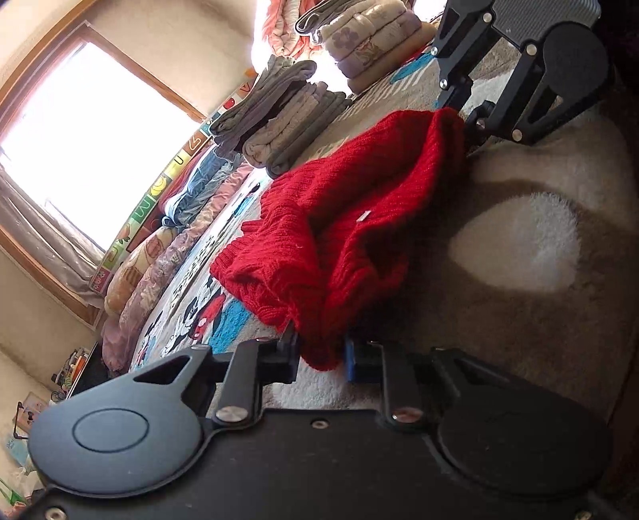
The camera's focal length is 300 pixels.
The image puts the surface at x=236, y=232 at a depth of 588 millimetres.
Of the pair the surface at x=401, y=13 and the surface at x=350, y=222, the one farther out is the surface at x=401, y=13.
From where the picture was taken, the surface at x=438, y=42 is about 156 millimetres away.
